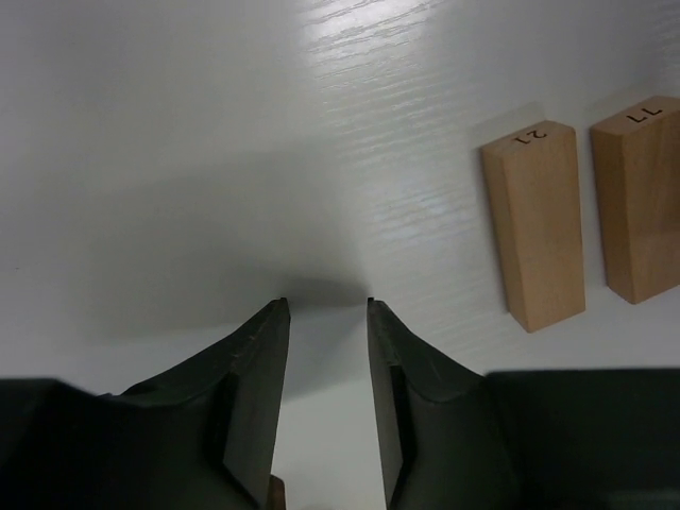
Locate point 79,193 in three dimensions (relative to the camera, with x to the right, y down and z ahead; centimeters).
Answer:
(-7.7, -1.8, 11.9)

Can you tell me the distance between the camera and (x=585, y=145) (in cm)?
14.2

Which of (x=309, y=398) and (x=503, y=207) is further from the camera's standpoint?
(x=309, y=398)

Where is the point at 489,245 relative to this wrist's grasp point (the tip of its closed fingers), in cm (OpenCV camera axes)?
(6.1, -2.2, 0.5)

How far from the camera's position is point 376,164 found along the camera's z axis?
0.432ft

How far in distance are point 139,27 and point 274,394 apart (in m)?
0.10

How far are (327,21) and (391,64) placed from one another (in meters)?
0.02

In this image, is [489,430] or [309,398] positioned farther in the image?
[309,398]

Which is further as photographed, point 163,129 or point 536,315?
point 536,315

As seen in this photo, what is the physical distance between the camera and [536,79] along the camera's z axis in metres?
0.13

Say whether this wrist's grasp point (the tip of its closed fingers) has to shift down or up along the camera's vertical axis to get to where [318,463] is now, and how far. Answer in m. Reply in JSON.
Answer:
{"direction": "down", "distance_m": 0.079}

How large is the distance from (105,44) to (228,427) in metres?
0.10

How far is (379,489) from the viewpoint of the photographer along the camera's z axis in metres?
0.21

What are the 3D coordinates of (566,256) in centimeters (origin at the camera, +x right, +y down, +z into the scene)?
(7.9, 0.0, 14.6)

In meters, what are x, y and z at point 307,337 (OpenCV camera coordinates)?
(-0.014, 0.031, 0.159)

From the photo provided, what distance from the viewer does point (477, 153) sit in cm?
13.6

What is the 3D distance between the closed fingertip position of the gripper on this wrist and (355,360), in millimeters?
33

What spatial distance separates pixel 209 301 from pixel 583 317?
0.16 m

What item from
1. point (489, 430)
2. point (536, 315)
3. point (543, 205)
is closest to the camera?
point (489, 430)

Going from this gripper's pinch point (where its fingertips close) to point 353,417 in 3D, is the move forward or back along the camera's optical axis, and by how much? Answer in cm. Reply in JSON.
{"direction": "forward", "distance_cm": 3.5}

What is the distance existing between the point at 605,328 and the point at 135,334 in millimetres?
197

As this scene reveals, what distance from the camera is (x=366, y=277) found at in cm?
15.1

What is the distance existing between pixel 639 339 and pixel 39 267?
0.810 ft

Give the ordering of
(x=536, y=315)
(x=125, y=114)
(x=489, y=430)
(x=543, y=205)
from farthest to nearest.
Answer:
(x=536, y=315) → (x=543, y=205) → (x=125, y=114) → (x=489, y=430)

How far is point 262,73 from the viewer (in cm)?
11.4

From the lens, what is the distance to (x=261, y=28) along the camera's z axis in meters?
0.11

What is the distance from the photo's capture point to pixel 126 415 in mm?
45
